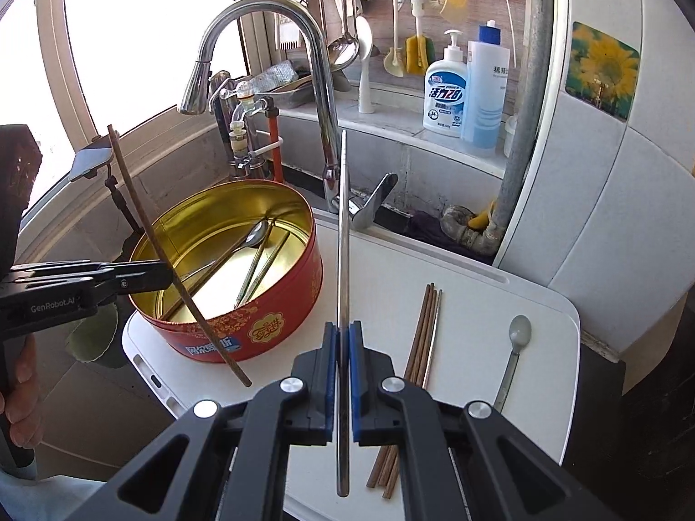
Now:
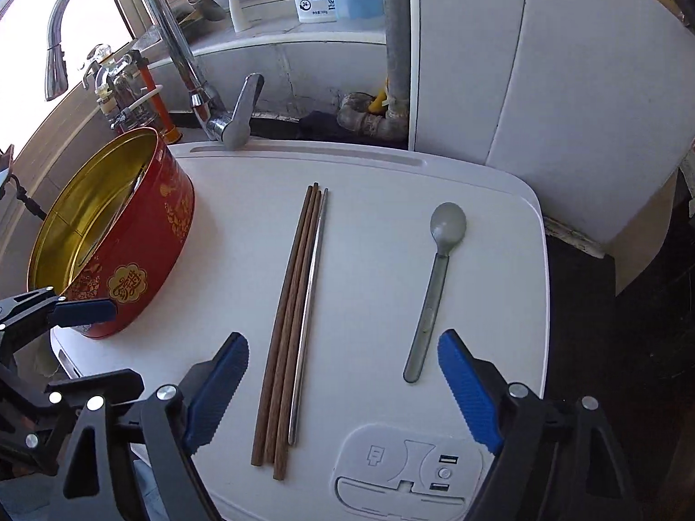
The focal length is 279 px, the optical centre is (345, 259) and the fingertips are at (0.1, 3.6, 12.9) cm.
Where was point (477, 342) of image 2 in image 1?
[529, 415]
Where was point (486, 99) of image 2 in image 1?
[562, 240]
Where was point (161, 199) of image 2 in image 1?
[312, 265]
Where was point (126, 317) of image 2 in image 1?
[249, 352]
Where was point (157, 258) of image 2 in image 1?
[295, 312]
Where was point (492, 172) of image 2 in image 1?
[552, 294]
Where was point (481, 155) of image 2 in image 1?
[546, 279]
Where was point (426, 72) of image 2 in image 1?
[526, 213]
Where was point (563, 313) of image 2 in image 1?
[582, 404]
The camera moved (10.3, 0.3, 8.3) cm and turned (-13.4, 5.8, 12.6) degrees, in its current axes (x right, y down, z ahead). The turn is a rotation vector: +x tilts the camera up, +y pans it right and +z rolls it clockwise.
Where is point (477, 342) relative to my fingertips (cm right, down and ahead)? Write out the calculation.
Match in image 1: (529, 415)
Lens distortion: too large to triangulate
Depth ~ 18.3 cm
Right of the camera ~ 9.8 cm
Down from the camera ~ 6.1 cm
Offset = (right, down, depth) - fingertips = (9.8, 6.1, 18.3) - (0.1, 3.6, 12.9) = (9.7, 2.5, 5.4) cm
Between the fingers? no
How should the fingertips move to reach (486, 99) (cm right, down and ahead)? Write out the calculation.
Match in image 1: (562, 240)
Lens distortion: too large to triangulate
Depth ~ 20.6 cm
Right of the camera ~ 13.3 cm
Down from the camera ~ -15.1 cm
Offset = (right, down, depth) - fingertips = (13.3, -15.1, 20.6) - (0.1, 3.6, 12.9) = (13.2, -18.7, 7.7) cm
Between the fingers? no
